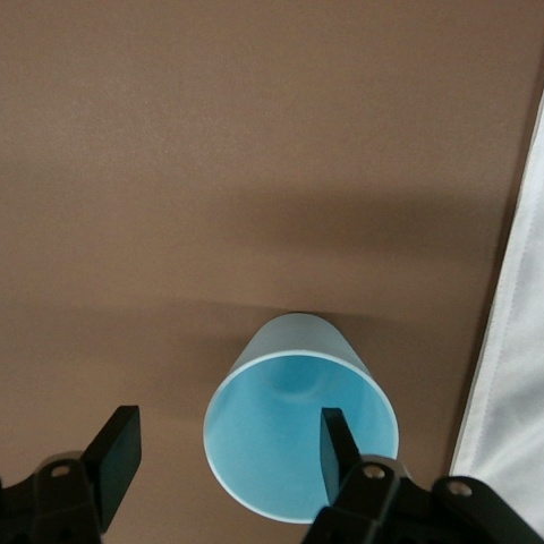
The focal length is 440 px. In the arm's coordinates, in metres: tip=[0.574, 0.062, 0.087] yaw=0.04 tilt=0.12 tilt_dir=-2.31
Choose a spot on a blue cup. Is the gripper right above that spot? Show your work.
Blue cup: at (299, 367)
Going straight down, the gripper lands at: (252, 355)
Offset right in the picture ~ 0.028 m
Offset up in the picture ~ -0.007 m
Picture right, in the arm's axes = (cos(yaw), sin(yaw)) = (cos(0.04), sin(0.04)) = (0.999, 0.040)
Picture up, in the arm's axes = (-sin(yaw), cos(yaw)) = (-0.040, 0.999)
Move = offset right * picture right + offset up * picture up = 0.028 * (0.999, 0.040) + (-0.007) * (-0.040, 0.999) = (0.028, -0.006) m
Goal = tip + move = (0.574, 0.062) + (0.028, -0.006) = (0.602, 0.056) m
Length of the move = sqrt(0.028**2 + (-0.006)**2) = 0.029 m
Lined up (within 0.02 m)? 0.029 >= 0.02, so no
